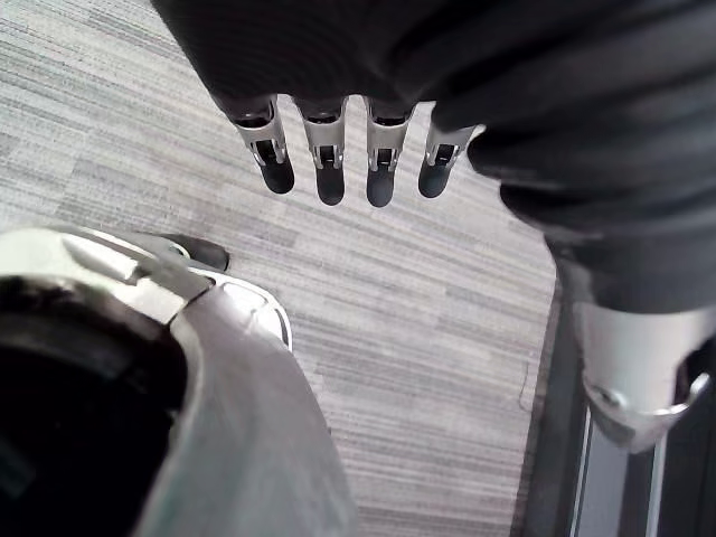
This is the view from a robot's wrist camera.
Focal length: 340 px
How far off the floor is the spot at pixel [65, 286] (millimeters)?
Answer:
372
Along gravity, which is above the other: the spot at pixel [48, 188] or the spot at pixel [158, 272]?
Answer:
spot at pixel [158, 272]
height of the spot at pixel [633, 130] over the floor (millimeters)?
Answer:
556
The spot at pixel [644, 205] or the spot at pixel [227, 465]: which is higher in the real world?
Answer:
spot at pixel [644, 205]
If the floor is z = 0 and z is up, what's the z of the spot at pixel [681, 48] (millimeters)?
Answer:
565
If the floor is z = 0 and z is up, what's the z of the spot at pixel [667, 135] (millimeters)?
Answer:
558
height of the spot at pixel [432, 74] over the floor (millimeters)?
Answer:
537
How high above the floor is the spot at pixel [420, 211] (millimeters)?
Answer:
0
